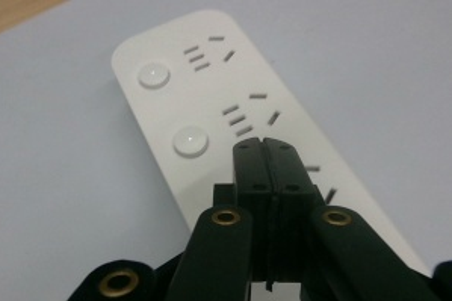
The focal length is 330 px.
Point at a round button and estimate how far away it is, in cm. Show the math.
Location: (191, 138)
Edge pixels: (173, 142), (207, 142)
Span in the image = 207 − 173 = 34 px
True span ≈ 1.5 cm
Distance from the camera = focal length × true span / span in the image = 330 × 1.5 / 34 = 14.6 cm
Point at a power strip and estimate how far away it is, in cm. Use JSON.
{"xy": [209, 97], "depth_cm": 15.0}
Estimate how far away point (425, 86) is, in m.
0.185
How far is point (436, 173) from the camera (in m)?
0.162
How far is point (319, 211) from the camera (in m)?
0.079
